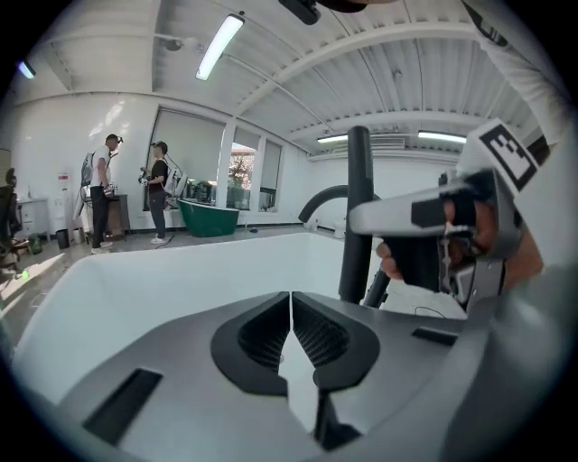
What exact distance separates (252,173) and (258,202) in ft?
2.79

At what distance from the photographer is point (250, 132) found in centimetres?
306.4

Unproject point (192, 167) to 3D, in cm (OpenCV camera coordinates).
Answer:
(-208.4, -131.2, 246.2)

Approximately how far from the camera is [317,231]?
4.28 metres

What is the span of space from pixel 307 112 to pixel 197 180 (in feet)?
9.47

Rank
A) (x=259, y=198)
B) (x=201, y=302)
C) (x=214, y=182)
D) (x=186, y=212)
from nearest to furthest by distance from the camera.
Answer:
(x=201, y=302)
(x=186, y=212)
(x=214, y=182)
(x=259, y=198)

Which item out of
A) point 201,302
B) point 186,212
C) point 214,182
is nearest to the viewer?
point 201,302

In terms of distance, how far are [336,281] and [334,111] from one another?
3199 millimetres

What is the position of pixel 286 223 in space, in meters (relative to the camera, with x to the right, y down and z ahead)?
(-0.068, -0.145, 4.638)

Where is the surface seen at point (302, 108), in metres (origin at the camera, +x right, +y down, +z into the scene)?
(0.287, -2.555, 2.364)

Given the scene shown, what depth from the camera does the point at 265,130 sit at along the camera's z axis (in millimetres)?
3239

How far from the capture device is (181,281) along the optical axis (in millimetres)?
557

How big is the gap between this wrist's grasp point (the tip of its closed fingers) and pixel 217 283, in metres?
0.77

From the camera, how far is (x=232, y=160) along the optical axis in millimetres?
3010

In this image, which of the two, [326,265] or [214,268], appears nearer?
[214,268]

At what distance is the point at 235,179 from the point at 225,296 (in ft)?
10.26

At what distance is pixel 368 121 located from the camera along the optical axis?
2.12m

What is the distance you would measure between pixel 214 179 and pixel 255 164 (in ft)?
3.79

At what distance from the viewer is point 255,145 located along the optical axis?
328.6 centimetres

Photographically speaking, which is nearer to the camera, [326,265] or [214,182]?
[326,265]

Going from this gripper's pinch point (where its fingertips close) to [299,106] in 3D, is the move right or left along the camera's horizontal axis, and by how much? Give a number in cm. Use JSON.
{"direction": "right", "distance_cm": 21.5}

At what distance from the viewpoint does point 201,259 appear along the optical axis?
623 millimetres

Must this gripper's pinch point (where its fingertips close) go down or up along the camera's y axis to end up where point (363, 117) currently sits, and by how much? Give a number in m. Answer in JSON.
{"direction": "up", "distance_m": 2.330}

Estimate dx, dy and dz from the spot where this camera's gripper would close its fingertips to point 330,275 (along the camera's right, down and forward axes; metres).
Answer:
(0.339, 0.351, 0.968)

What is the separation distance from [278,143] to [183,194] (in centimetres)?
291.2

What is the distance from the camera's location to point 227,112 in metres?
2.33

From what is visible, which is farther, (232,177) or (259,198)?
(259,198)
